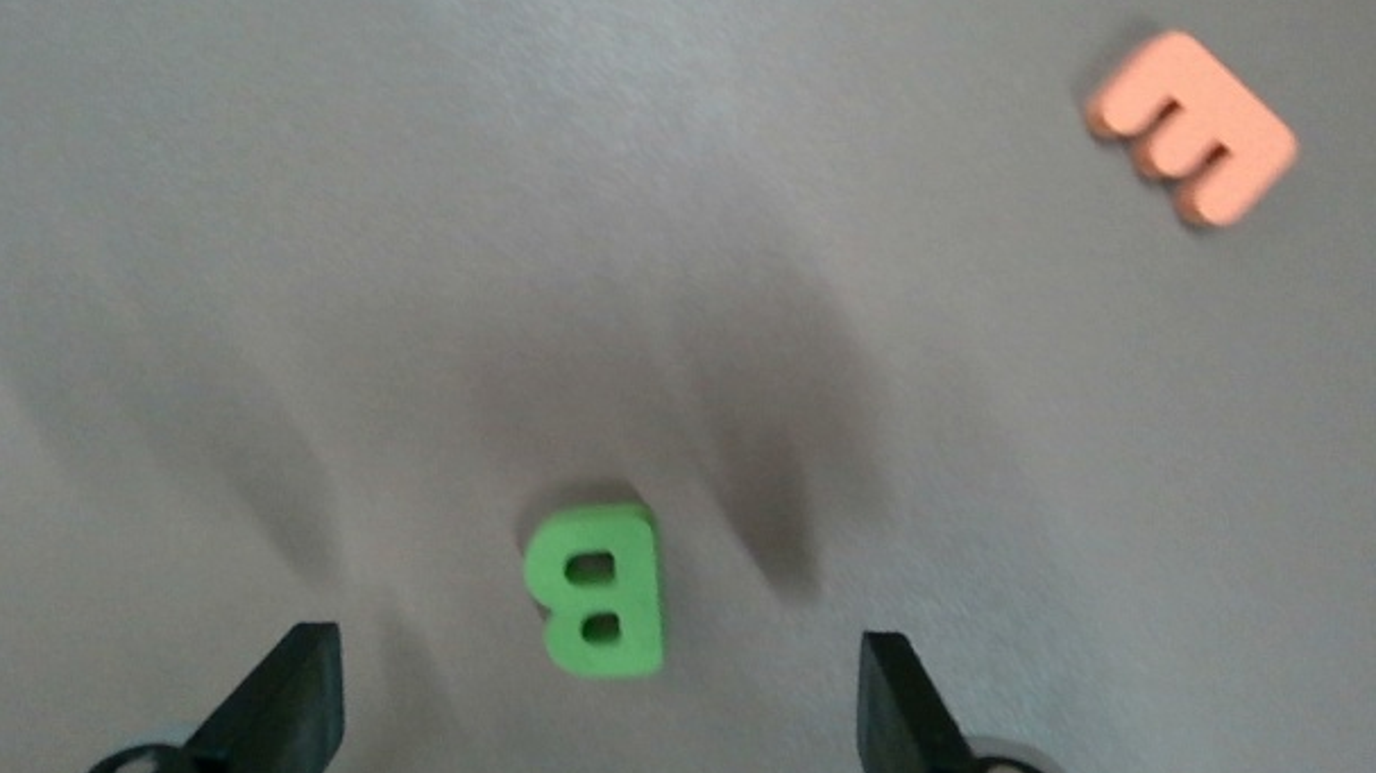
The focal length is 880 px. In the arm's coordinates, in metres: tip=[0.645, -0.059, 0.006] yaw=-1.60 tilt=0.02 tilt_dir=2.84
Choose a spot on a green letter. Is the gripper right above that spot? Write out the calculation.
Green letter: pixel (592, 570)
Spot straight below the gripper: (602, 670)
Offset right in the image ≈ -0.003 m
Offset up in the image ≈ 0.019 m
Image right, in the arm's axes = (cos(yaw), sin(yaw)) = (cos(-1.60), sin(-1.60)) = (-0.029, -1.000)
Image up, in the arm's axes = (-sin(yaw), cos(yaw)) = (1.000, -0.029)
Move = offset right × image right + offset up × image up = -0.003 × (-0.029, -1.000) + 0.019 × (1.000, -0.029) = (0.019, 0.002) m
Target = tip + move = (0.645, -0.059) + (0.019, 0.002) = (0.664, -0.057) m
Distance to move = √(0.019² + 0.002²) = 0.019 m
Lined up (within 0.02 m)? 0.019 < 0.02, so yes
